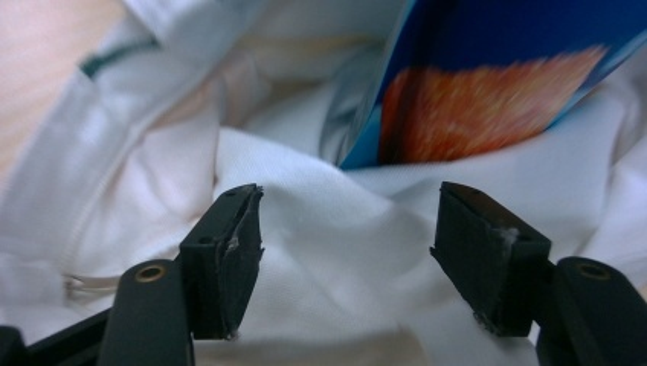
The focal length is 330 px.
| lens-to-pixel (530, 261) distance (m) | 0.066 |
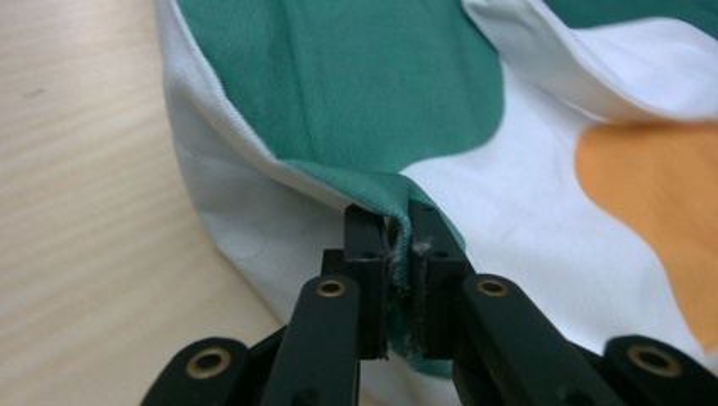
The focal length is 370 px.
| lens-to-pixel (463, 283) distance (m) | 0.071 |
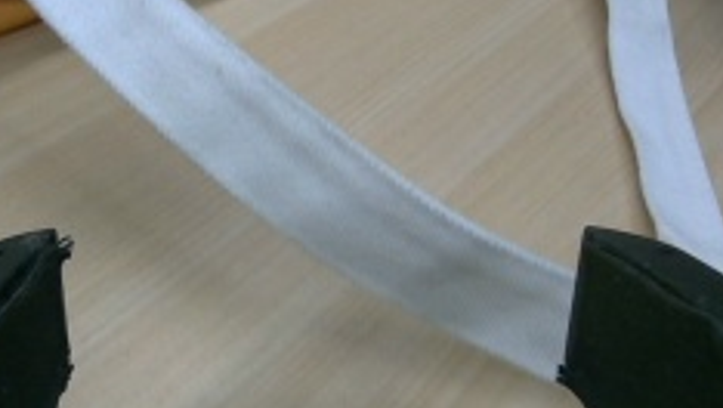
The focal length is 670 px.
| lens-to-pixel (421, 171) distance (m) | 0.206 |
